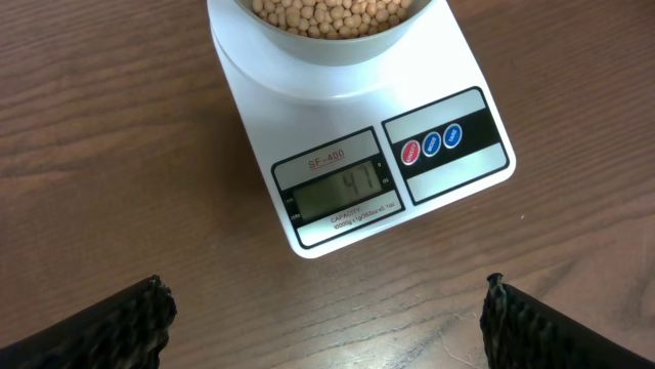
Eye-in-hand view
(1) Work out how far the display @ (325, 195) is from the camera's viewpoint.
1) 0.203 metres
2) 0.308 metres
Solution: 1)
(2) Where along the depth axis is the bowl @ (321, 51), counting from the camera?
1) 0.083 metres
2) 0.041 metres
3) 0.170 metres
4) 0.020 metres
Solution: 3)
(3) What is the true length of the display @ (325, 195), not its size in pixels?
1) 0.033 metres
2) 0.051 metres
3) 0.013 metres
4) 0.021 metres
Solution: 2)
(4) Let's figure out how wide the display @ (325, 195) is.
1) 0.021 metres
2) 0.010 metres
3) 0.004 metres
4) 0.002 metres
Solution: 1)
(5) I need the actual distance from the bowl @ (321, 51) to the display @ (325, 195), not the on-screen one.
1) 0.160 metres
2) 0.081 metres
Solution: 2)
